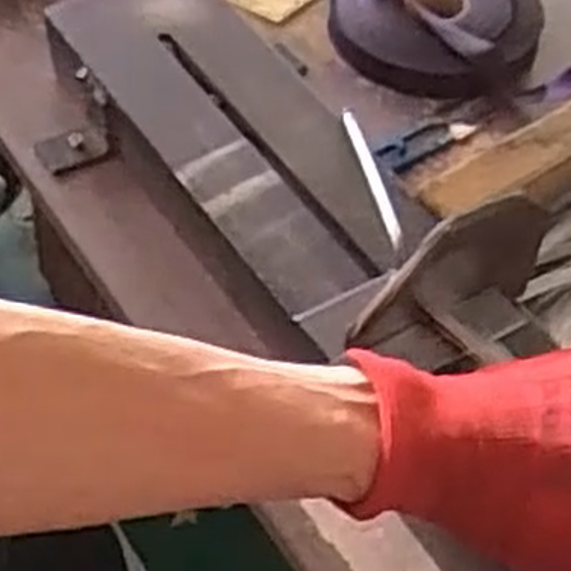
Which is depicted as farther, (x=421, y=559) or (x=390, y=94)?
(x=390, y=94)

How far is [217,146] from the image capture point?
627 mm

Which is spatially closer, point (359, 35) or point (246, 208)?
point (246, 208)

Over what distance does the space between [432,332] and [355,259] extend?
0.076m

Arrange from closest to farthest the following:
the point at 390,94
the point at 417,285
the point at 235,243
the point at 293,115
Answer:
the point at 417,285 → the point at 235,243 → the point at 293,115 → the point at 390,94

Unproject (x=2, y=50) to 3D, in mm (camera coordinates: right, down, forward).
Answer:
(-188, -156, 778)

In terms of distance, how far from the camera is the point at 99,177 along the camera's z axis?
2.226 feet

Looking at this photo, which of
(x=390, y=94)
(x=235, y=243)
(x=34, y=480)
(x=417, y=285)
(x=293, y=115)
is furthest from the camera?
(x=390, y=94)

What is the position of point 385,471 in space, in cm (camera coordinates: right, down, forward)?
(3.6, 6.7, 41.0)

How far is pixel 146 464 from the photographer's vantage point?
0.394 meters

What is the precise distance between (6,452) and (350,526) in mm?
200

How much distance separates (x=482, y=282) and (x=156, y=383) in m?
0.185

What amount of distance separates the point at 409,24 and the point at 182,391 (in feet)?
1.382

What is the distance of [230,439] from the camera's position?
39.9cm

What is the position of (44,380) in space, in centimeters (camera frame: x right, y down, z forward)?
(-8.0, 3.2, 38.3)

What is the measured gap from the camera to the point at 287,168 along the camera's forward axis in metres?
0.615

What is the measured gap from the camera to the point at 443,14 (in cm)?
75.3

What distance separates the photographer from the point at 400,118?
0.713 meters

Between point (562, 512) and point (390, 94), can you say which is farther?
point (390, 94)

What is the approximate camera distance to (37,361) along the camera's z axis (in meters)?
0.383

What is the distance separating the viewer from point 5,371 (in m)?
0.378

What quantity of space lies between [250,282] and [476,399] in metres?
0.170

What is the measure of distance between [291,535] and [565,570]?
140 mm
